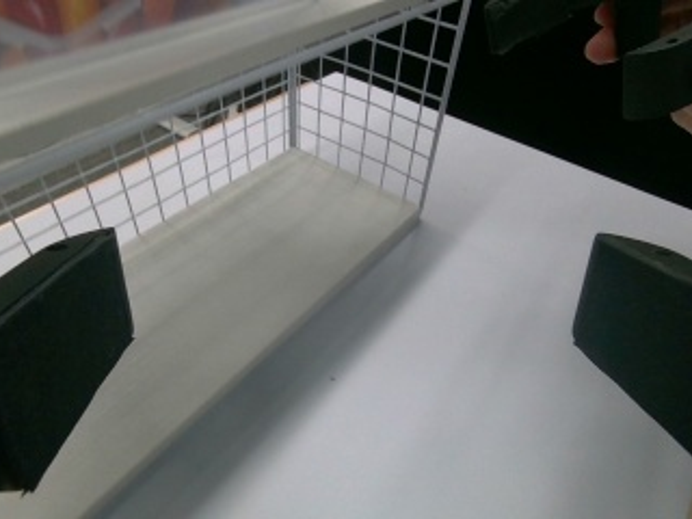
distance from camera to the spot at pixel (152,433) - 25.3 centimetres
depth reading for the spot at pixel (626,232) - 44.6 centimetres
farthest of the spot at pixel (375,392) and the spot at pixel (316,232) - the spot at pixel (316,232)
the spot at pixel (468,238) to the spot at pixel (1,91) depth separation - 28.3 centimetres
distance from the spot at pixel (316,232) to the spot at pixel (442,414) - 17.1 centimetres
